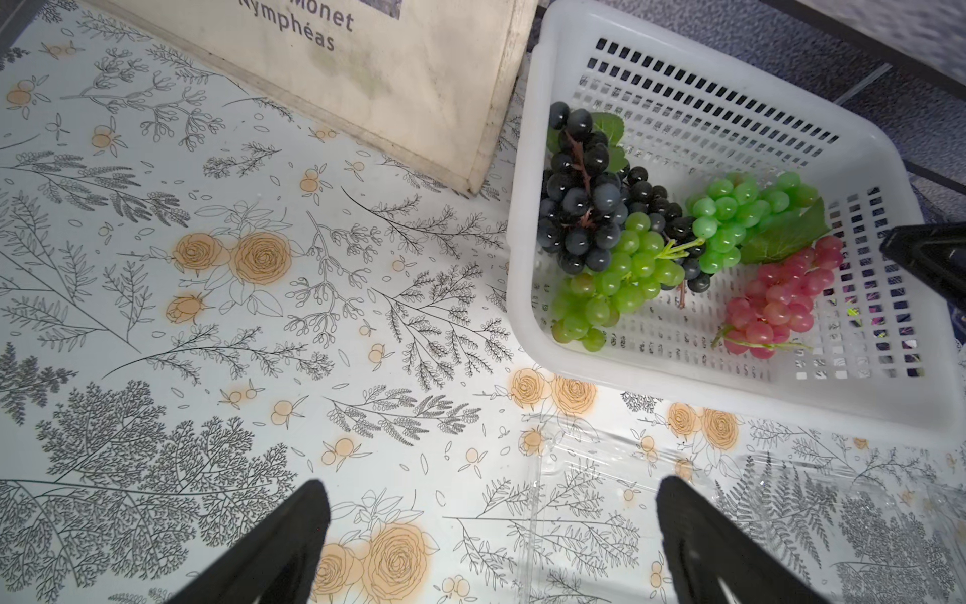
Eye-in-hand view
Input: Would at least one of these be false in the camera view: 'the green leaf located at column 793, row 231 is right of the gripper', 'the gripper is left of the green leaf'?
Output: no
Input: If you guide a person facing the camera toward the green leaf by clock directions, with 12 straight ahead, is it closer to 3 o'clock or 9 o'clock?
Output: 9 o'clock
